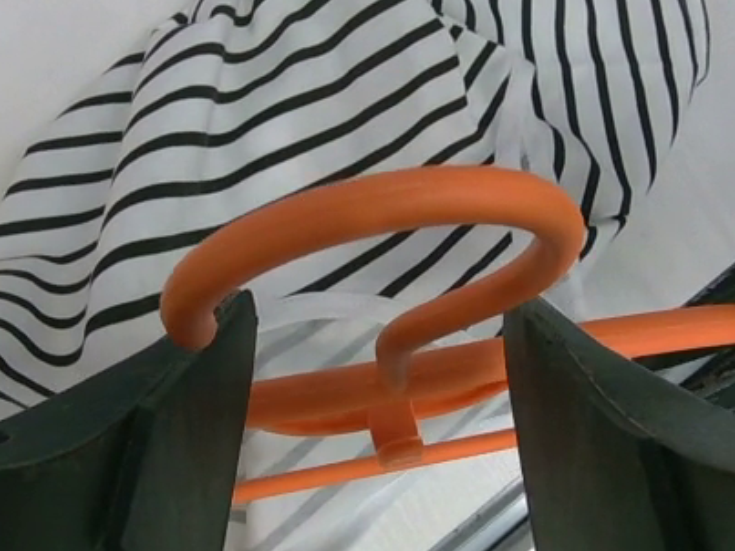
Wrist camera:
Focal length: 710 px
(1) Out of the surface at 655,384 and the surface at 261,192, which is closer in?
Solution: the surface at 655,384
(2) Say which is more distant from the camera: the surface at 606,84 or the surface at 97,210.
Solution: the surface at 606,84
(3) What is the distance between the camera and the surface at 573,6, in cm?
Solution: 37.7 cm
(4) The surface at 573,6 is how far from the surface at 130,119, in cm?
Solution: 24.4 cm
(5) what depth is the surface at 130,119 at
Report lengths in cm.
Solution: 28.0 cm
